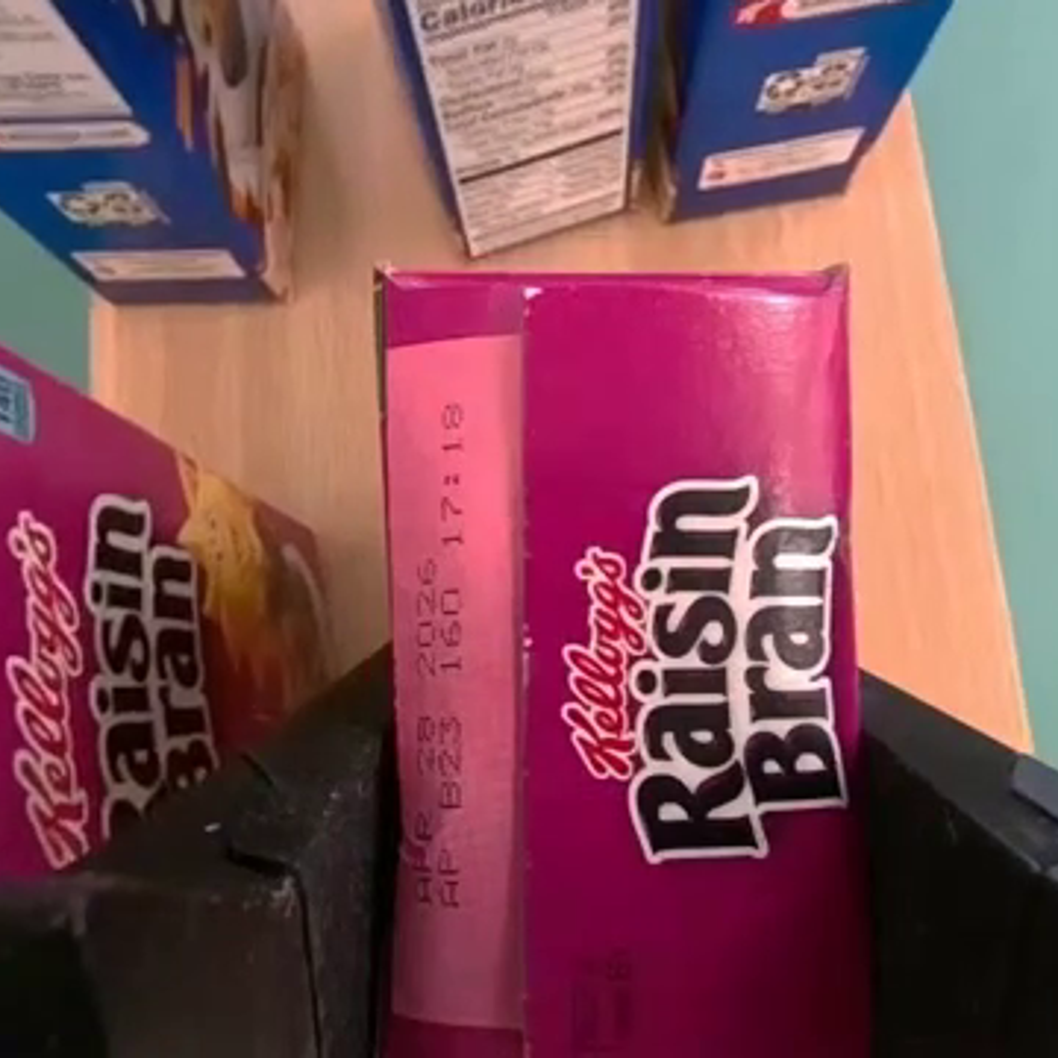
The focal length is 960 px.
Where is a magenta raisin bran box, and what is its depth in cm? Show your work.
Pixel: (636, 915)
Endpoints: (399, 667), (855, 662)
Size in the image = √((855 - 399)² + (667 - 662)²) = 456 px
Physical size ≈ 3.8 cm
Depth = focal length · physical size / size in the image = 960 · 3.8 / 456 = 8.0 cm
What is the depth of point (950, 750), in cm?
7.5
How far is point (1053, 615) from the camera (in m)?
0.223
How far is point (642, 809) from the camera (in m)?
0.079
